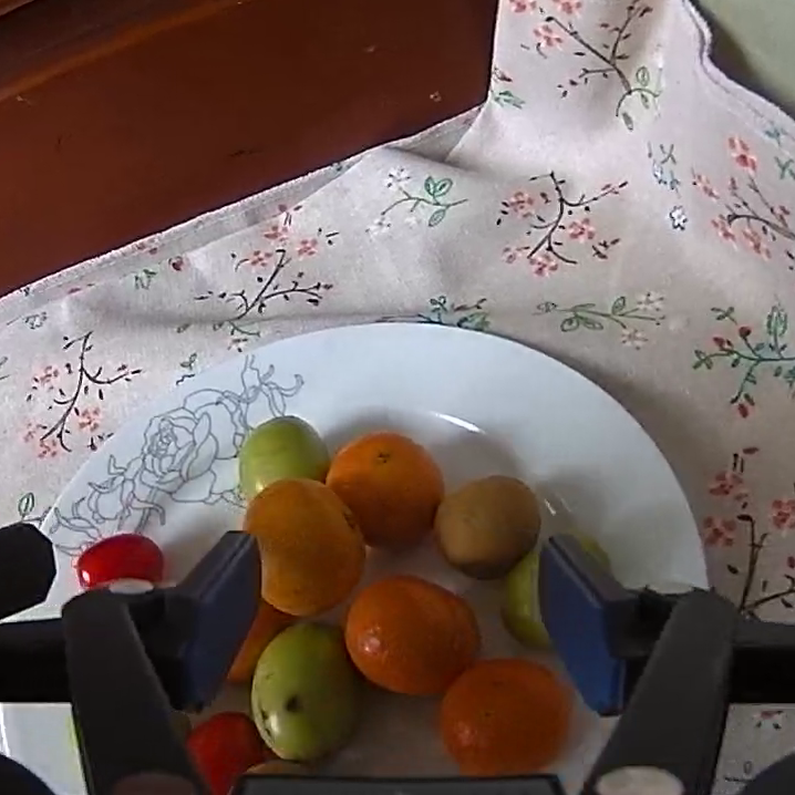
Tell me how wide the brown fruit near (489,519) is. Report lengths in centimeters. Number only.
2.8
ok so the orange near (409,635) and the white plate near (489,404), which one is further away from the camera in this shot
white plate
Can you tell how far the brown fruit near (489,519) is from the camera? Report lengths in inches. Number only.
8.1
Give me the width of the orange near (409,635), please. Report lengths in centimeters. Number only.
3.2
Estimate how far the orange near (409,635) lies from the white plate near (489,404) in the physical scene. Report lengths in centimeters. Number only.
8.8
